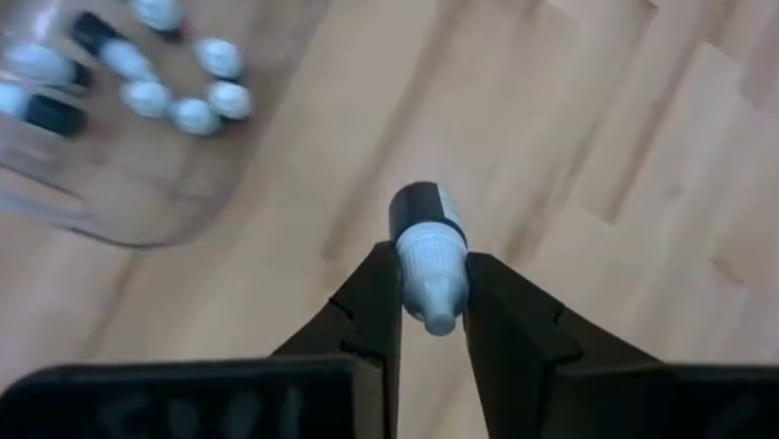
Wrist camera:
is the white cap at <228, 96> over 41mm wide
no

